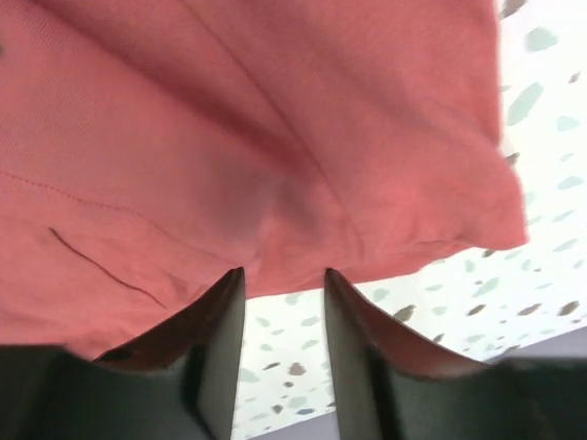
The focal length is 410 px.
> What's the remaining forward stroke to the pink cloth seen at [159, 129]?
Around 0.036 m to go.
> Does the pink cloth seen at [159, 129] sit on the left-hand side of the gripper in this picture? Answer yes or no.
yes
